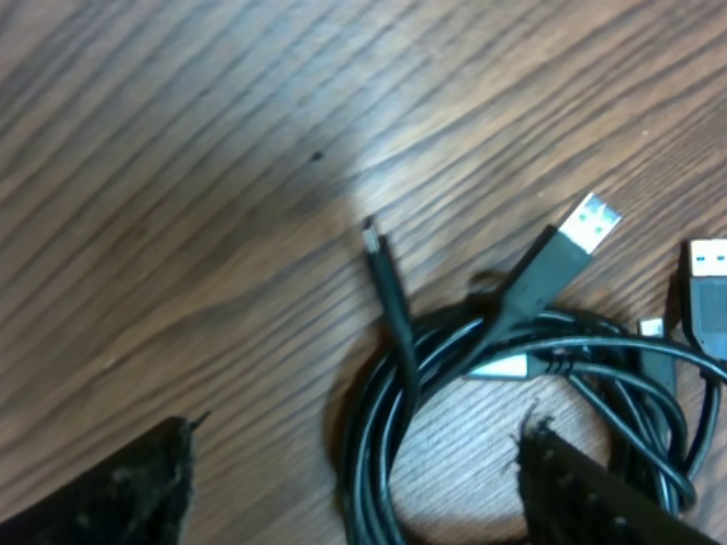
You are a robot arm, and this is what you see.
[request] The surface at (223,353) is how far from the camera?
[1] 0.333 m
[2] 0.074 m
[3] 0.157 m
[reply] 3
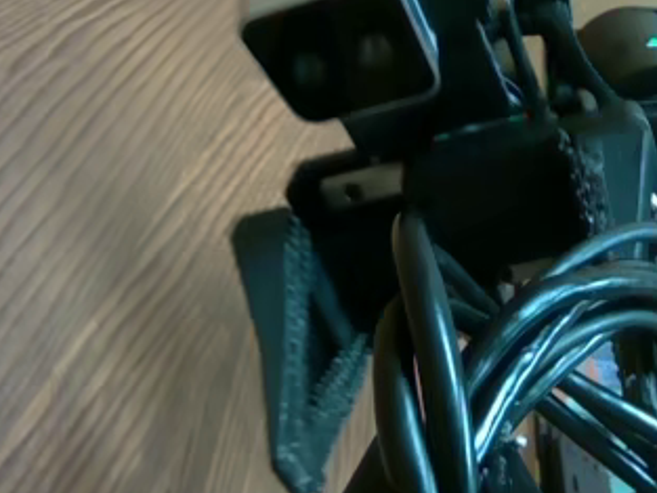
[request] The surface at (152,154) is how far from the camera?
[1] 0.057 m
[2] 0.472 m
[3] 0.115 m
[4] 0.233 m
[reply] 2
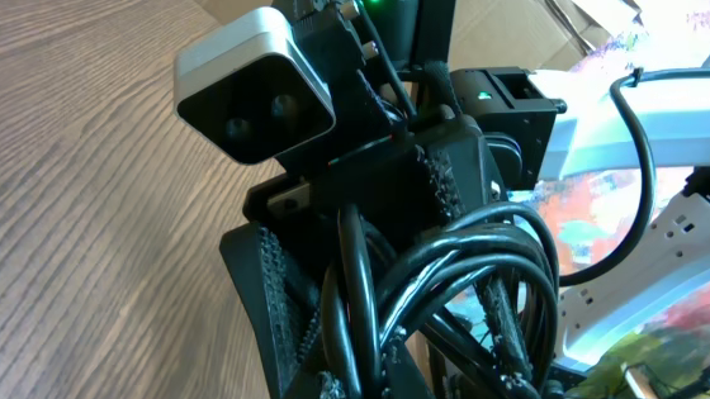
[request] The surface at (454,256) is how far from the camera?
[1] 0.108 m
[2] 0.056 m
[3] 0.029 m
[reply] 1
